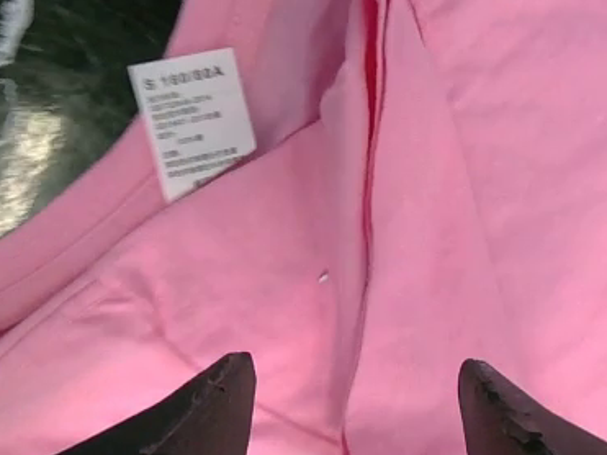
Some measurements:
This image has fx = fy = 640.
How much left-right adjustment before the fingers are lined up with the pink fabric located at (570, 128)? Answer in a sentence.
Compared with the fingertips, the pink fabric sits off to the side by 7.6 centimetres right.

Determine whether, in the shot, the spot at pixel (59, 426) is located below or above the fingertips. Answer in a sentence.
In the shot, the spot at pixel (59, 426) is below the fingertips.

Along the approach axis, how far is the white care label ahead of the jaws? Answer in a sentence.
Moving straight along its axis, the tool tip reaches the level of the white care label after 8.8 centimetres.

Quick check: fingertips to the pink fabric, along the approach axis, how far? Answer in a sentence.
Only counting the approach direction, the pink fabric is forward of the fingertip plane by 11.3 centimetres.

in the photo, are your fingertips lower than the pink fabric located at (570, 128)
Yes.

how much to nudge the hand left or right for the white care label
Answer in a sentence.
Taken left-right from the claw, the white care label is located 5.2 centimetres left.

